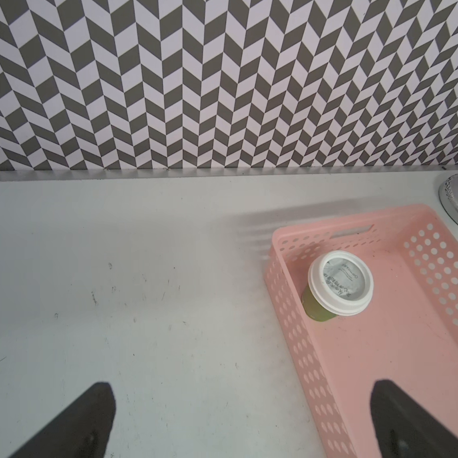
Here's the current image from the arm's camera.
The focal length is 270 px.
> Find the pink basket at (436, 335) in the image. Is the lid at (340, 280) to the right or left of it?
left
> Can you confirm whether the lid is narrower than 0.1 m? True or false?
true
